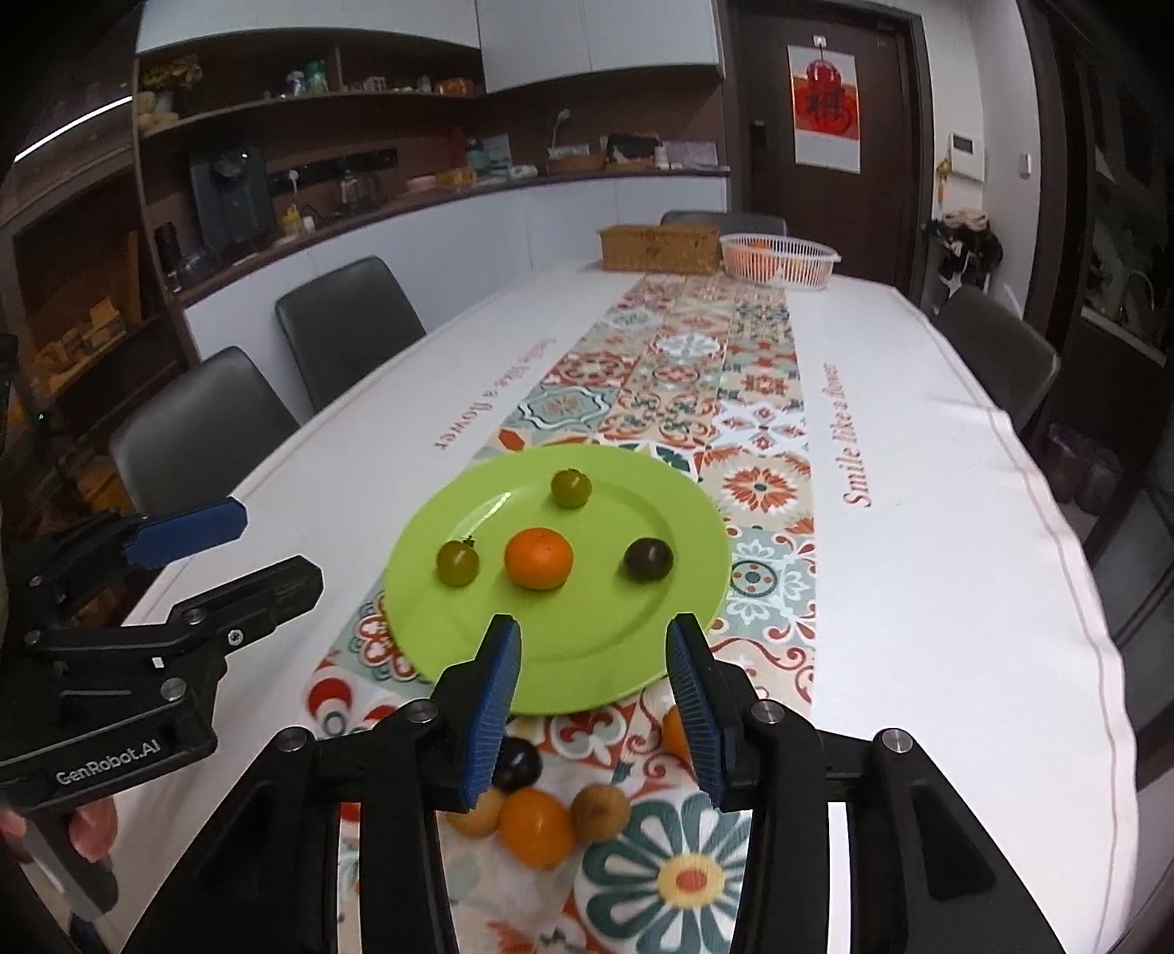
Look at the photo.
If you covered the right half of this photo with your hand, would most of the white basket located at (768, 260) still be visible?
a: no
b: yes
a
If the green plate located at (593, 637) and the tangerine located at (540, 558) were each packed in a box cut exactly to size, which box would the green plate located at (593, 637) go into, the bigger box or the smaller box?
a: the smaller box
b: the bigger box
b
